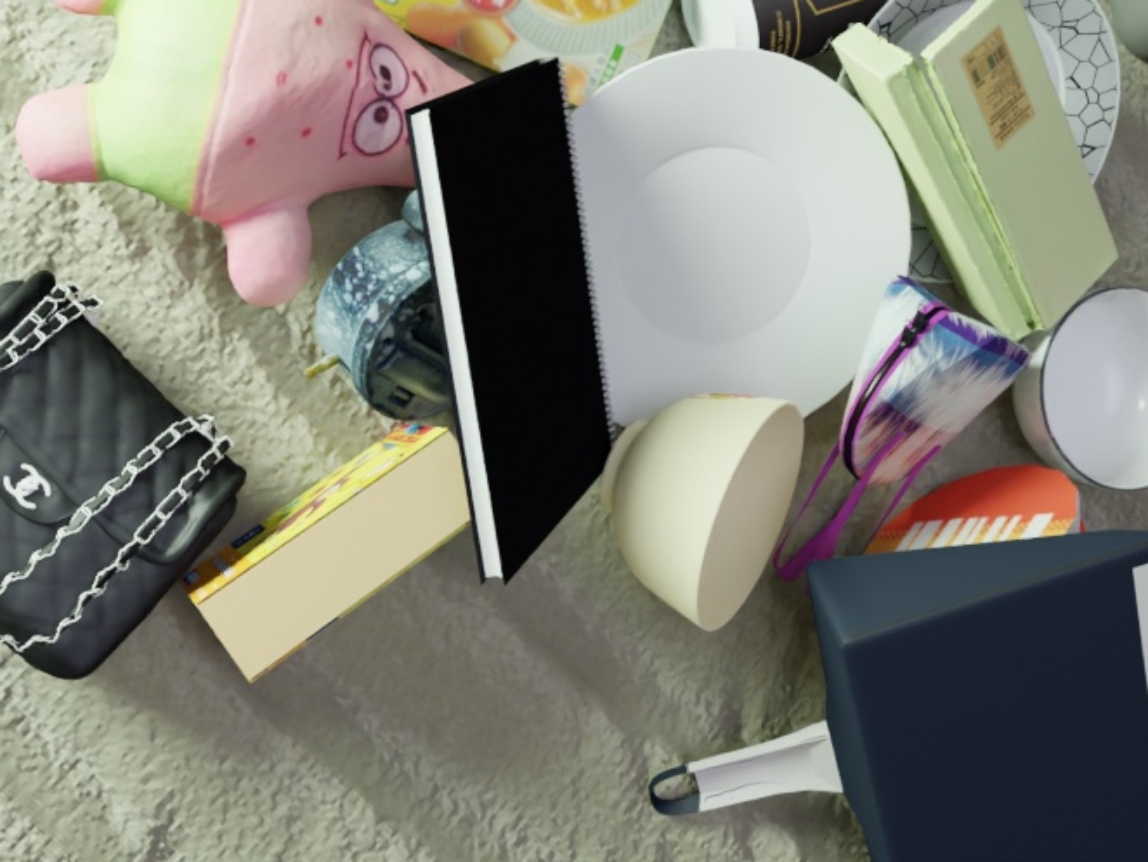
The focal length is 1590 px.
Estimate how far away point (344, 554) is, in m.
0.700
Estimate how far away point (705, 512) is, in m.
0.754
